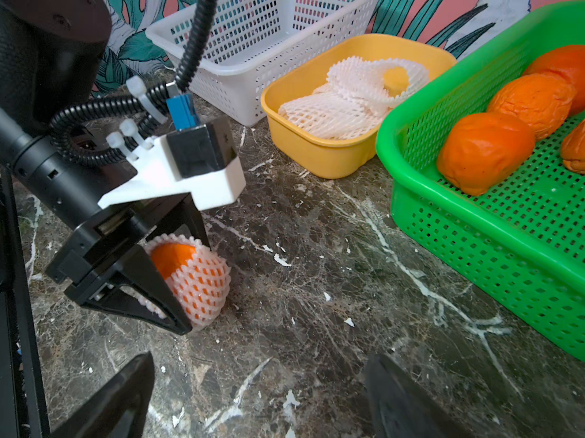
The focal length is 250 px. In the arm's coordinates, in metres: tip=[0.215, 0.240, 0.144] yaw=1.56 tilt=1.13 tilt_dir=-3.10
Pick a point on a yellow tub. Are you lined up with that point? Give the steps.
Yellow tub: at (332, 158)
Going straight down, the gripper lands at: (276, 400)
Error right in the picture: about 0.076 m
Error up in the picture: about 0.212 m
Picture right, in the arm's axes = (cos(yaw), sin(yaw)) = (cos(1.56), sin(1.56)) = (0.011, 1.000)
Picture up, in the arm's axes = (-sin(yaw), cos(yaw)) = (-1.000, 0.011)
Move = error right * picture right + error up * picture up = 0.076 * (0.011, 1.000) + 0.212 * (-1.000, 0.011) = (-0.211, 0.078) m
New position = tip + move = (0.215, 0.240) + (-0.211, 0.078) = (0.004, 0.318) m
Distance to move = sqrt((-0.211)^2 + 0.078^2) = 0.225 m
Lined up (within 0.02 m)? 0.225 >= 0.02, so no
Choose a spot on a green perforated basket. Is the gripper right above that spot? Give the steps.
Green perforated basket: at (525, 239)
Going straight down, the gripper lands at: (276, 400)
Error right in the picture: about 0.157 m
Error up in the picture: about 0.067 m
Picture right, in the arm's axes = (cos(yaw), sin(yaw)) = (cos(1.56), sin(1.56)) = (0.011, 1.000)
Picture up, in the arm's axes = (-sin(yaw), cos(yaw)) = (-1.000, 0.011)
Move = error right * picture right + error up * picture up = 0.157 * (0.011, 1.000) + 0.067 * (-1.000, 0.011) = (-0.065, 0.158) m
New position = tip + move = (0.215, 0.240) + (-0.065, 0.158) = (0.150, 0.398) m
Distance to move = sqrt((-0.065)^2 + 0.158^2) = 0.171 m
Lined up (within 0.02 m)? 0.171 >= 0.02, so no
